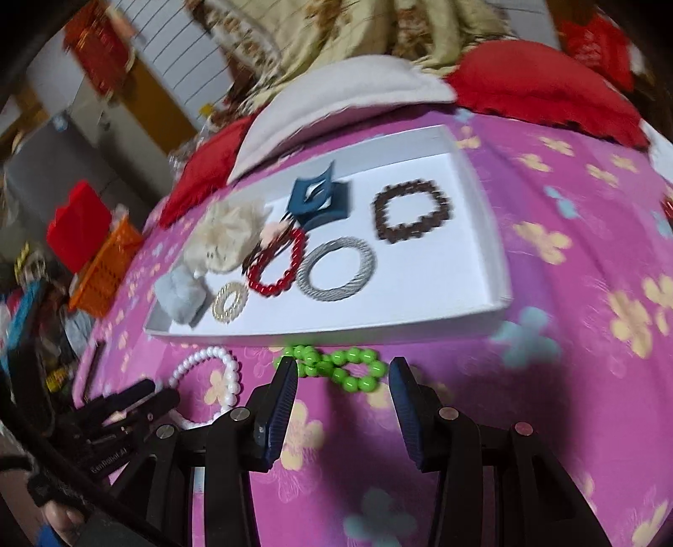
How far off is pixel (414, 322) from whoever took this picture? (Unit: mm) 114 mm
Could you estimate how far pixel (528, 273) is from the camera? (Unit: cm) 12.2 cm
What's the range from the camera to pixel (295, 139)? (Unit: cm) 37.3 cm
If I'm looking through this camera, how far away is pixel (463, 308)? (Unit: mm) 136 mm
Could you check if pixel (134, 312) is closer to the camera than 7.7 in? no
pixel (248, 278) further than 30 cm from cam no
